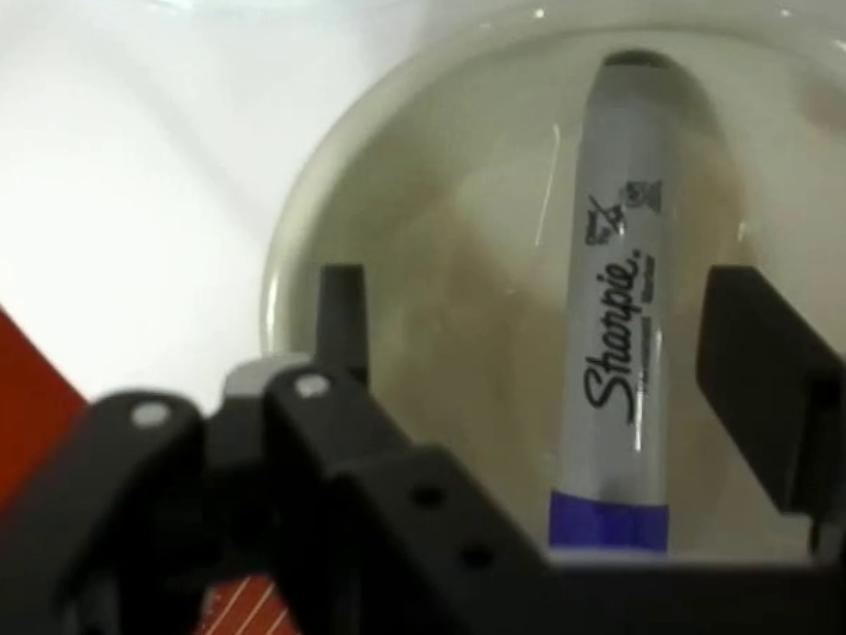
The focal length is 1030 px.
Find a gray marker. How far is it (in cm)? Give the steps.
Location: (607, 504)
Opposite edges: (567, 299), (665, 302)
Span in the image = sqrt((665 - 567)**2 + (302 - 299)**2) = 98 px
Physical span ~ 1.8 cm
Distance = focal length * physical span / span in the image = 1030 * 1.8 / 98 = 18.9 cm
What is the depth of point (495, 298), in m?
0.24
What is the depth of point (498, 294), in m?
0.24
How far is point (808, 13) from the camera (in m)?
0.21
